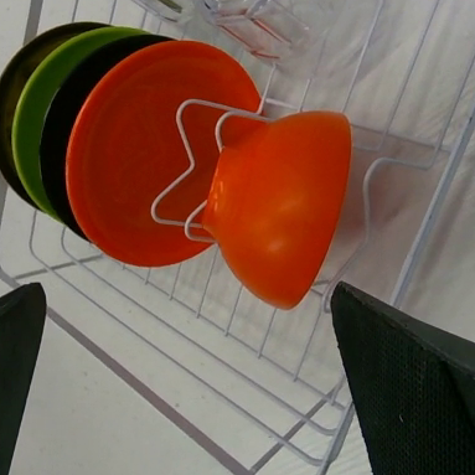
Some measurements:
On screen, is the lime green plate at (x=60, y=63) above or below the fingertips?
Above.
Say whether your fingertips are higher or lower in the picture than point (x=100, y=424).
Higher.
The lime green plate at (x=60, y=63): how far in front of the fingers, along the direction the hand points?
19.0 cm forward.
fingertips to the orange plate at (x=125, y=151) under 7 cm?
no
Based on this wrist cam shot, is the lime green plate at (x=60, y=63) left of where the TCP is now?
yes
